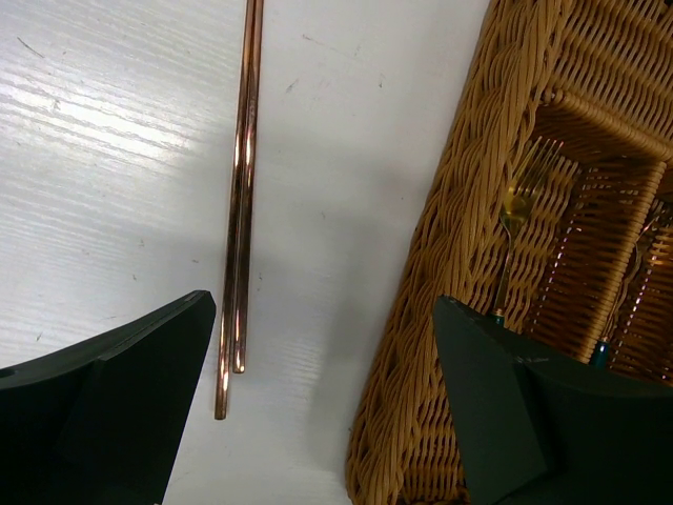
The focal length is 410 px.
How far away along the pointing direction is the wicker tray @ (575, 73) from the gripper fingertips?
Answer: 16.8 centimetres along the approach axis.
Which side would I find the wicker tray @ (575, 73) on relative to my fingers, left or right?
Answer: Right, as far as I can tell.
How big is the sideways gap from the hand to the chopstick @ (239, 234), and which way?
Answer: About 4.6 centimetres left.
How far does the hand have to reach forward to get level with the chopstick @ (239, 234)?
Answer: 6.6 centimetres forward.
How far away is the fork @ (529, 178) from the hand's fingertips?
Answer: That's about 17.4 centimetres.
